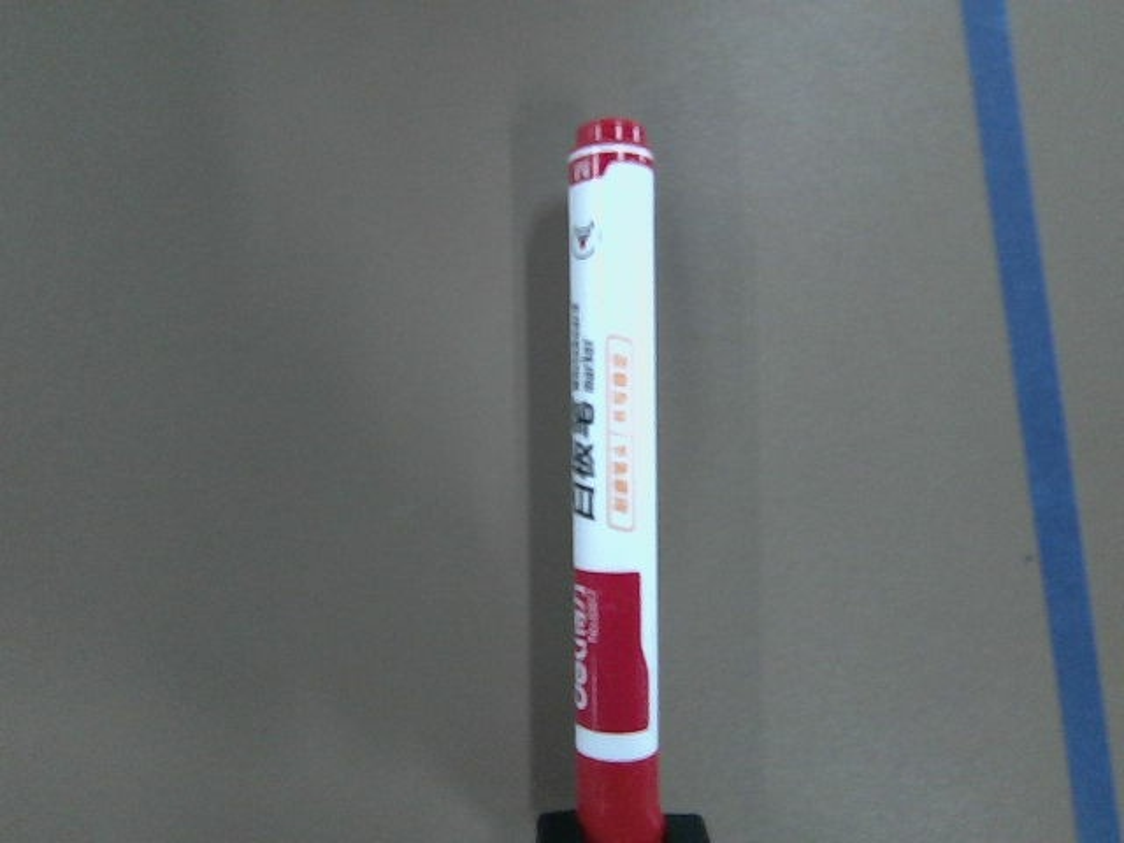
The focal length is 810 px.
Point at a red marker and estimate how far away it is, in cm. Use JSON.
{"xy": [610, 162], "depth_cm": 13.0}
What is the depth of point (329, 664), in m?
0.163
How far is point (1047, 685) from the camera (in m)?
0.168
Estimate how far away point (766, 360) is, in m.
0.166
